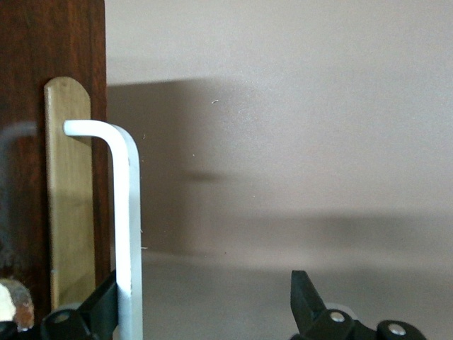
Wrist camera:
1. Horizontal and vertical move so the jaws point at the pale wooden backing plate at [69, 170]?
[a] right: 70 millimeters, up: 66 millimeters [b] left: 70 millimeters, down: 66 millimeters [c] left: 70 millimeters, up: 66 millimeters [d] right: 70 millimeters, down: 66 millimeters
c
2. Looking at the image, does the white handle at [123, 148] sit to the right of the end effector?
[a] Yes [b] No
b
3. Distance of the white handle at [123, 148] from the lens?
[a] 222 millimeters [b] 123 millimeters [c] 722 millimeters [d] 400 millimeters
b
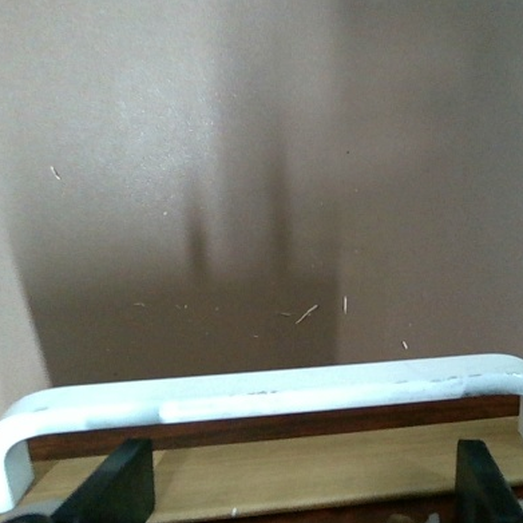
4. Horizontal and vertical move so the jaws point at the pale wooden backing plate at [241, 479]? Measure in millimeters. Roughly is fine.
Left: 19 millimeters, down: 6 millimeters
5. Looking at the image, does the white handle sit to the right of the end effector?
[a] No [b] Yes
a
6. Distance of the white handle from the lens?
[a] 218 millimeters [b] 142 millimeters [c] 335 millimeters
b
